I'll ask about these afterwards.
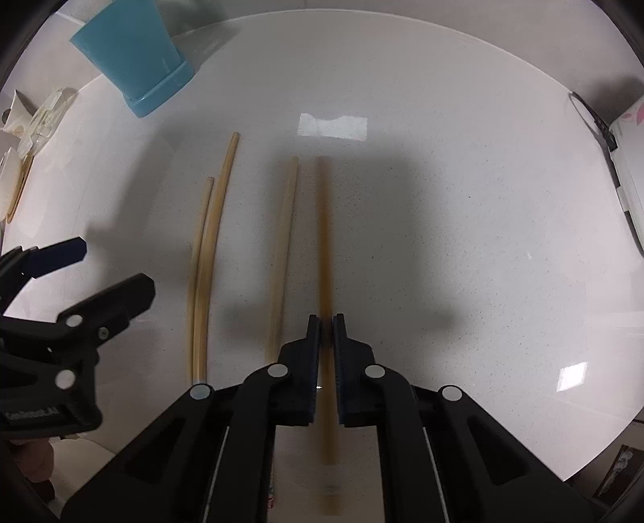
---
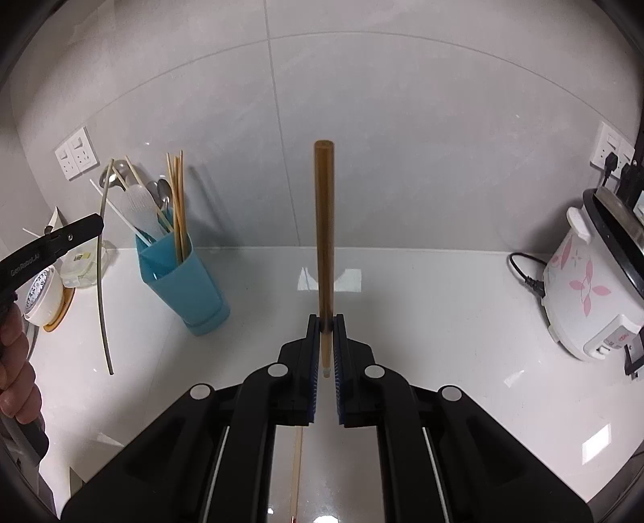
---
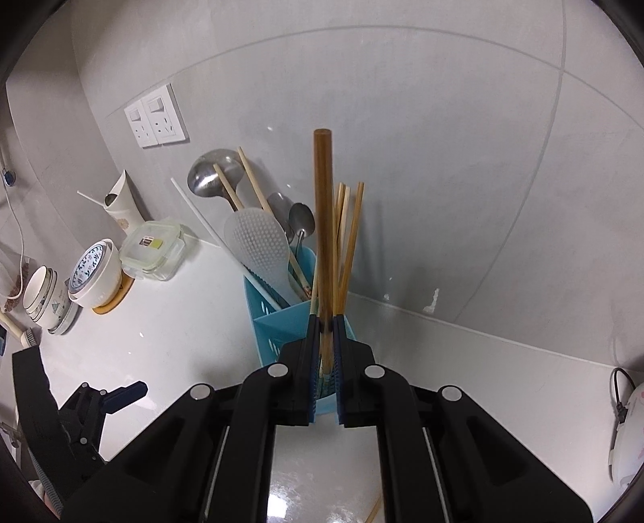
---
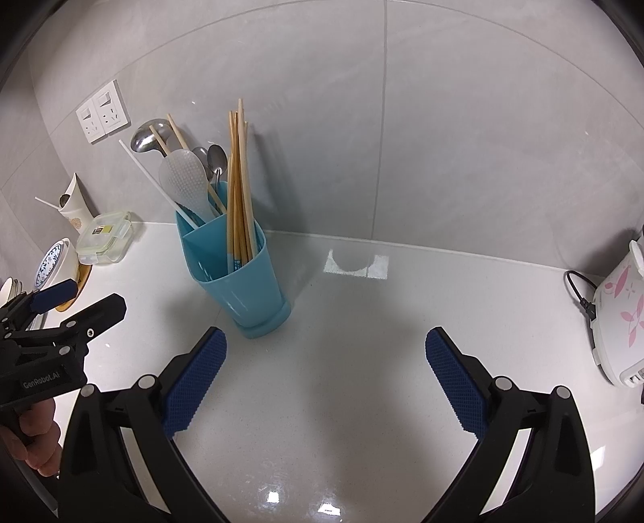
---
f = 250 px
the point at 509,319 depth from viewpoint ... 29.1 centimetres
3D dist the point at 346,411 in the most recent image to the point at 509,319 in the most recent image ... 26.7 centimetres
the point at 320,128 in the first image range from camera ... 15.2 centimetres
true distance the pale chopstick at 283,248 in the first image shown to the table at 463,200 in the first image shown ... 11.7 centimetres
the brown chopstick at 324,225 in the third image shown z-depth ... 9.4 centimetres
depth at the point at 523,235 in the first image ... 13.6 centimetres
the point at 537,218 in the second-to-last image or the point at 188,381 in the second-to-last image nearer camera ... The point at 537,218 in the second-to-last image
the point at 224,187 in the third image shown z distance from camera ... 21.6 centimetres
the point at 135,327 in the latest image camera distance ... 31.1 centimetres
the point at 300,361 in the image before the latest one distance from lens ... 8.9 centimetres
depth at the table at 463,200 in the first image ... 14.1 centimetres
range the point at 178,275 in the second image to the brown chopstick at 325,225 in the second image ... 23.8 centimetres
